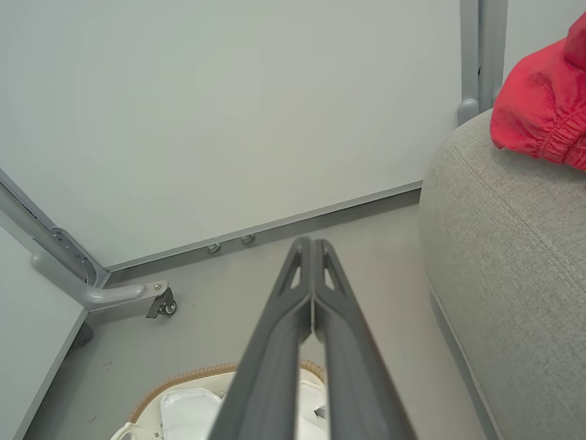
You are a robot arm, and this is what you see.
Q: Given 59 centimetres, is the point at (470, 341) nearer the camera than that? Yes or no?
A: Yes
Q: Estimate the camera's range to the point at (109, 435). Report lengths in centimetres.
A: 59.9 centimetres
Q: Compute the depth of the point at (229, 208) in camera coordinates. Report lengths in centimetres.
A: 77.3 centimetres
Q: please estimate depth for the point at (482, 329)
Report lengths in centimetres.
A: 29.6 centimetres
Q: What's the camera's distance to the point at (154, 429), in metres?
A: 0.453 metres
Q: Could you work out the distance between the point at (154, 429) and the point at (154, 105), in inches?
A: 21.6 inches
